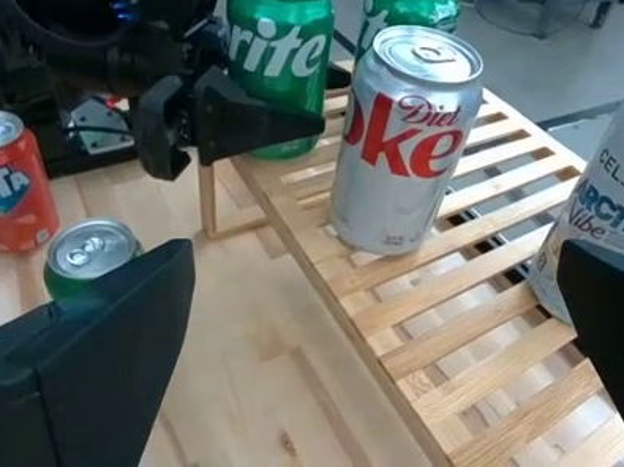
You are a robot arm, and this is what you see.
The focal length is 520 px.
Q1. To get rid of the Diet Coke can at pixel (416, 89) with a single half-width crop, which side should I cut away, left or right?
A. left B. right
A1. B.

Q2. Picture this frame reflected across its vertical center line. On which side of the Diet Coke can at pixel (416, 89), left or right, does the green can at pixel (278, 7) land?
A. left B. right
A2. B.

